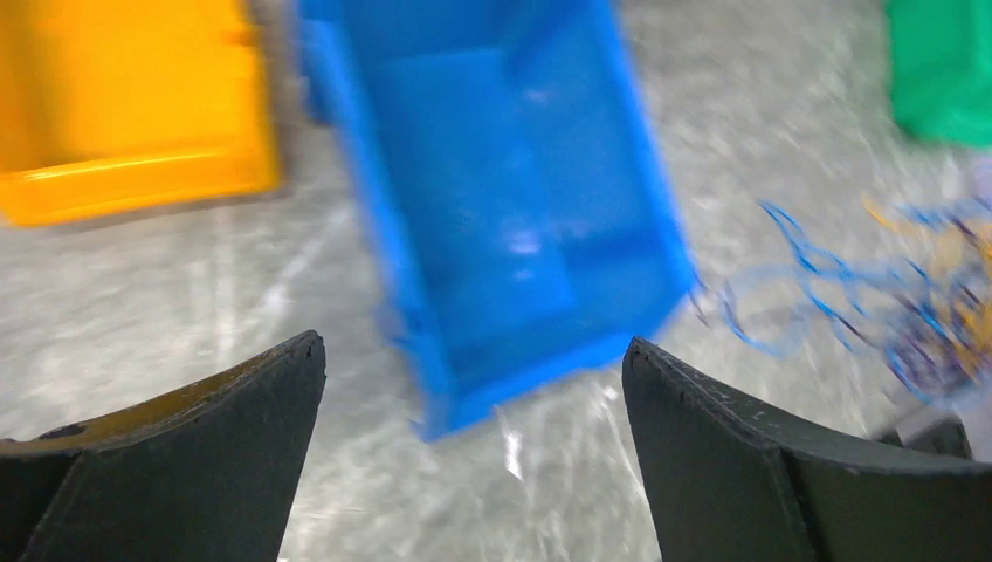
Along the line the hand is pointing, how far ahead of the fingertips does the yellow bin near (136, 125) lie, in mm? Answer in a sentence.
Projected onto the approach axis, the distance from the fingertips to the yellow bin near (136, 125) comes to 158 mm.
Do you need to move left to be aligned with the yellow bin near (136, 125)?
Yes
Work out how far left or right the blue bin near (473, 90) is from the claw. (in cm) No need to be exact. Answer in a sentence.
Measured left/right from the fingertips, the blue bin near (473, 90) sits 1 cm to the left.
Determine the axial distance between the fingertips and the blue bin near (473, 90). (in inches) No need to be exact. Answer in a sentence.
In the pointing direction, the distance still to close between the jaws and the blue bin near (473, 90) is 9 in.
